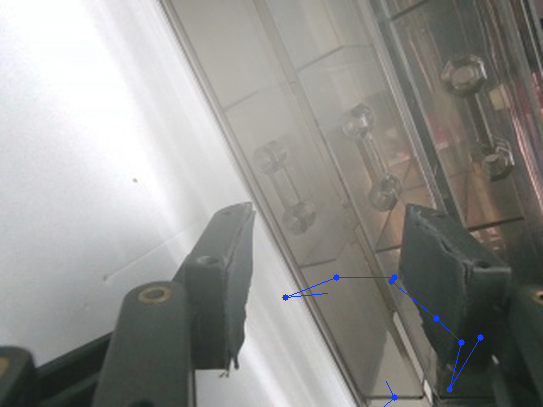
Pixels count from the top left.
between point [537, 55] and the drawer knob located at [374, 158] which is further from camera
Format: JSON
{"estimate": "drawer knob located at [374, 158]"}
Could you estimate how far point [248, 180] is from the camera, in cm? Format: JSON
{"estimate_cm": 14.6}
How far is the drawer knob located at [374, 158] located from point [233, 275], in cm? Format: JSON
{"estimate_cm": 6.8}
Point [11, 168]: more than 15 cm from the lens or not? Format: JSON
{"estimate": false}
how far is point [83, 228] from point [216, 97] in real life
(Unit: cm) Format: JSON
{"estimate_cm": 7.2}
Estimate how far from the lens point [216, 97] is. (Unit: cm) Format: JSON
{"estimate_cm": 14.1}
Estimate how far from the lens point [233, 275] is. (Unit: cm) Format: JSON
{"estimate_cm": 7.3}
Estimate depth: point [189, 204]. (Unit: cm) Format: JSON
{"estimate_cm": 12.1}
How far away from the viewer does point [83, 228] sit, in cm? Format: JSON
{"estimate_cm": 9.2}
